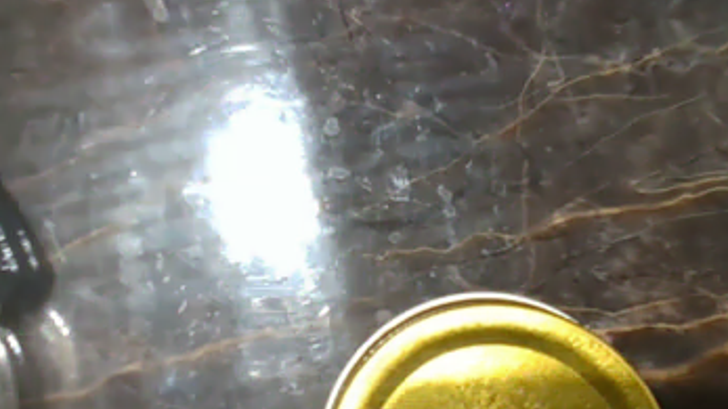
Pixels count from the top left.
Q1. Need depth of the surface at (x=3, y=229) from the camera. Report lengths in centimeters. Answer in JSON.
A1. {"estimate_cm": 25.1}

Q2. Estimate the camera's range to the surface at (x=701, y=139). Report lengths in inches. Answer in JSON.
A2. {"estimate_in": 10.8}

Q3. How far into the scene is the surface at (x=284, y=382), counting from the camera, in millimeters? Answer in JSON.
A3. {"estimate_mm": 262}

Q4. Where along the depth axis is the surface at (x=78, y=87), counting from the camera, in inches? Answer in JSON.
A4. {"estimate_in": 10.6}

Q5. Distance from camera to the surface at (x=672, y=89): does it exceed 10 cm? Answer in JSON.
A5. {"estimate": true}

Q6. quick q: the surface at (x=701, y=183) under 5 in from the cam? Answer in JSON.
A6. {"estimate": false}

